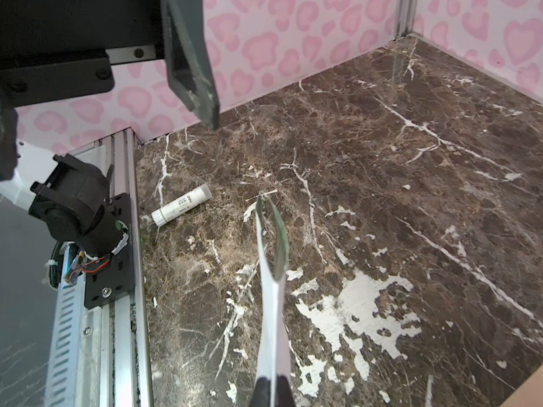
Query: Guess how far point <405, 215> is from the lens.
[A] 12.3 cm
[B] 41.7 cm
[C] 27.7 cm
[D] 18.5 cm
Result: B
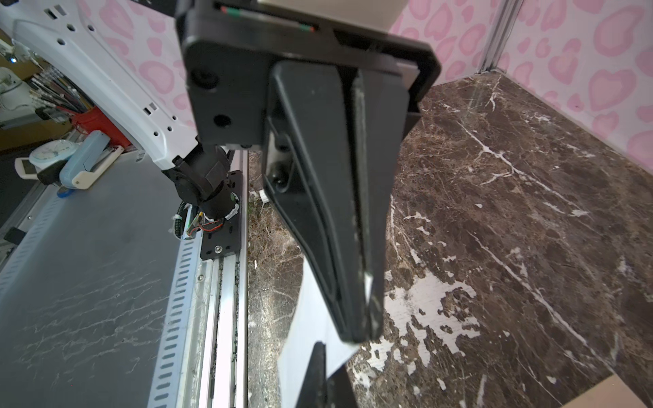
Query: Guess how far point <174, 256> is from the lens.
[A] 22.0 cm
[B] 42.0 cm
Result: B
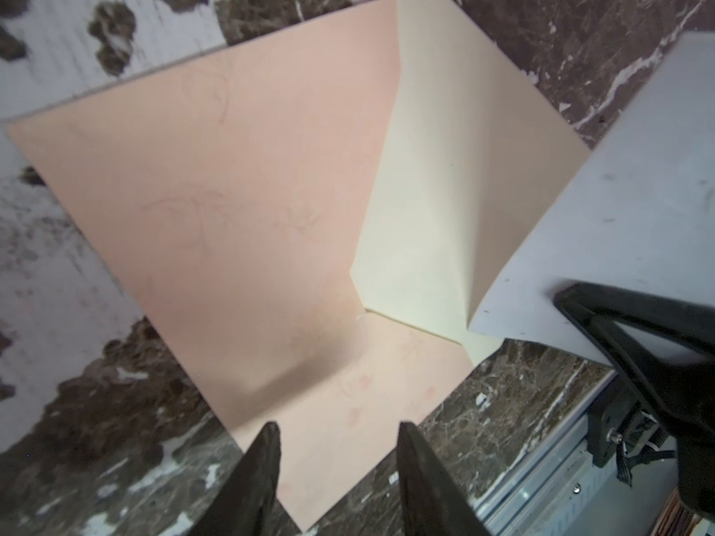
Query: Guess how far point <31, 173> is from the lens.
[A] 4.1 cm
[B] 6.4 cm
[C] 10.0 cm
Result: B
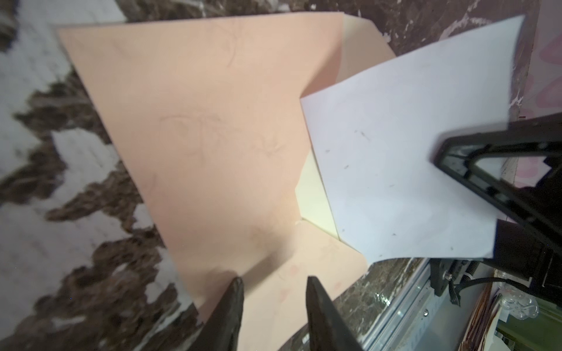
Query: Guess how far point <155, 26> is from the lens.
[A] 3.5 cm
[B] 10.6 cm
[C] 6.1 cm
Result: C
